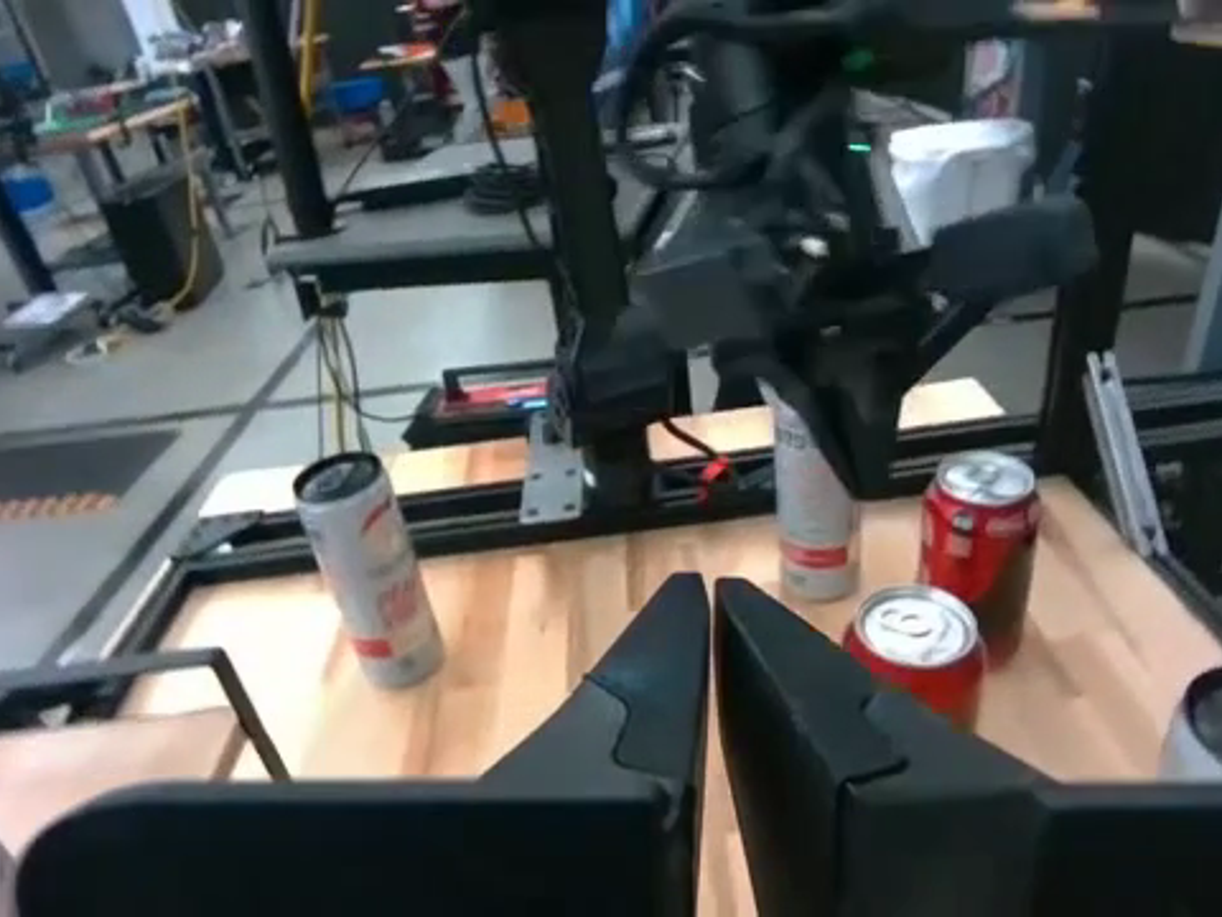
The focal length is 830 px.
the lid at (917, 625) depth estimate (centimeters) ... 38
the lid at (917, 625) aperture needed (centimeters) ... 5
